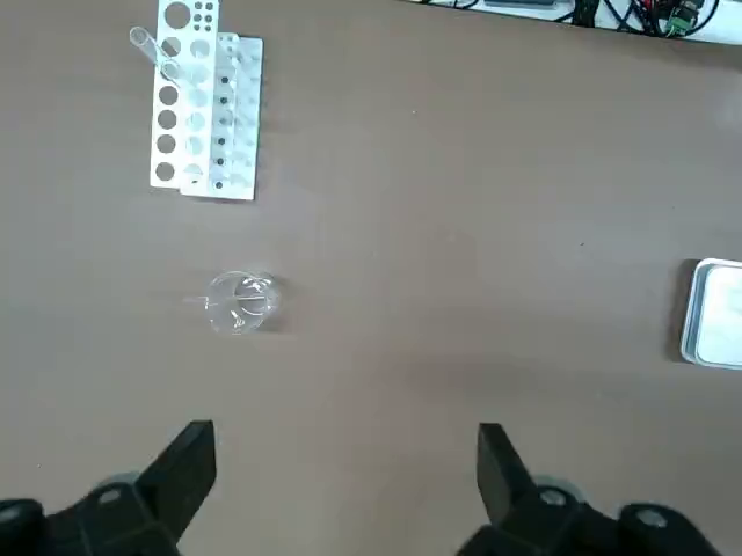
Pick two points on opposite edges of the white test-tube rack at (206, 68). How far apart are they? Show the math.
Actual size: about 14.2 cm
Opposite edges: (153, 100), (260, 100)
Size in the image = 260 - 153 = 107 px
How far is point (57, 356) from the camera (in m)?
0.639
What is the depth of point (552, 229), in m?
0.634
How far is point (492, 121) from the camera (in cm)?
62.4
